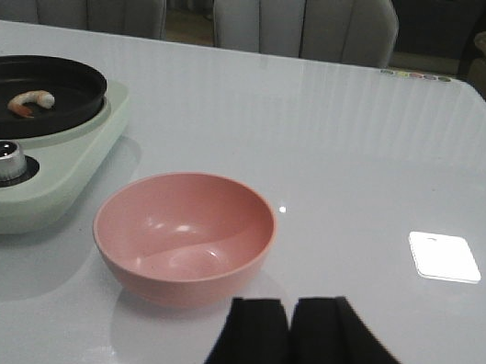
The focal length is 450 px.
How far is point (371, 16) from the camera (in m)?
1.158
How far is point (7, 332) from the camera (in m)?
0.318
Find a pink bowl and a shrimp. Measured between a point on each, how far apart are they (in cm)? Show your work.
Pink bowl: at (185, 239), depth ≈ 39.3 cm
Shrimp: at (43, 98), depth ≈ 46.6 cm
Gap across the image ≈ 21.1 cm
Depth gap = 46.6 - 39.3 = 7.3 cm
Straight-line distance = √(gap across the image² + depth gap²) = √(21.1² + 7.3²) = 22.3 cm
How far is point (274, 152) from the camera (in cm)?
56.7
